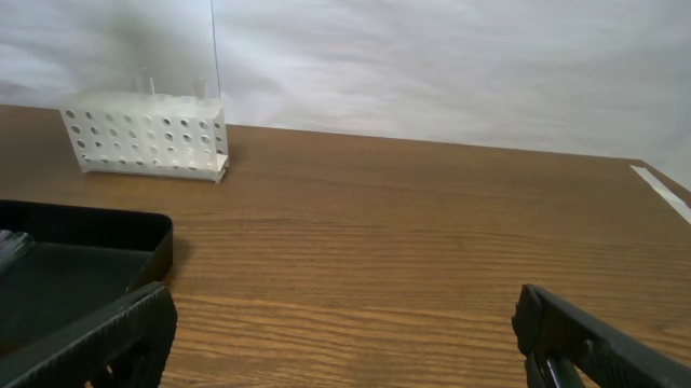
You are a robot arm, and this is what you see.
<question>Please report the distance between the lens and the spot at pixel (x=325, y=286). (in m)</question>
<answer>Somewhere near 0.32 m.</answer>
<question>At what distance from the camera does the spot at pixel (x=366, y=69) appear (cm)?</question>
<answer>Roughly 57 cm from the viewpoint.</answer>
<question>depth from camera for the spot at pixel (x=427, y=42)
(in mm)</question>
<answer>About 541 mm from the camera.</answer>
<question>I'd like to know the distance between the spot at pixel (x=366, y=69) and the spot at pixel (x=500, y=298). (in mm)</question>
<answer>Looks like 398 mm.</answer>
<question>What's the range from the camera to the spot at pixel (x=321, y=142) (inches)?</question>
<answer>23 in.</answer>
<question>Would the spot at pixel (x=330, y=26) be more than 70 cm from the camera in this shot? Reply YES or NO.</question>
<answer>NO</answer>
